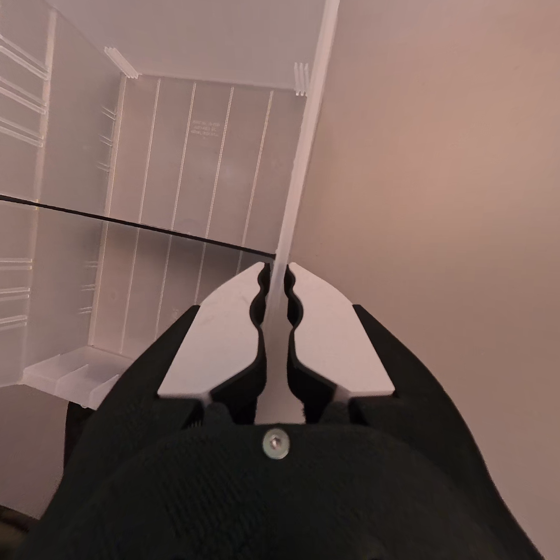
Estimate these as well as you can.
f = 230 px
**Question:** Judging from the image, how far is point x=126, y=113 from point x=518, y=346? Use centimetres.
**Answer:** Approximately 37.8 cm.

**Question:** Guess how far point x=411, y=273 is from the lens. Use centimetres.
**Answer:** Approximately 18.5 cm.

**Question:** In terms of depth, which comes first from the camera: point x=80, y=225 or point x=360, y=101?
**Answer:** Point x=360, y=101.

**Question:** Please tell me the depth of point x=458, y=323 as seen from the camera. Use centimetres.
**Answer:** Approximately 18.1 cm.

**Question:** So how far away from us is point x=518, y=346 in this picture? Use centimetres.
**Answer:** Approximately 17.5 cm.

**Question:** What distance separates point x=126, y=113 from the camera? Use centimetres.
**Answer:** Approximately 21.4 cm.

